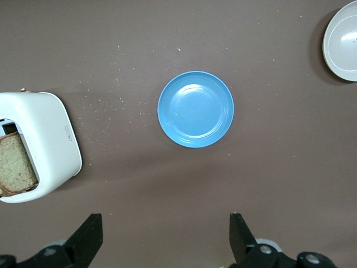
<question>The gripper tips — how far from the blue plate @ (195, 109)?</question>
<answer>roughly 17 inches</answer>
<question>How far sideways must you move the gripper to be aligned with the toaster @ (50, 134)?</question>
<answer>Approximately 11 inches left.</answer>
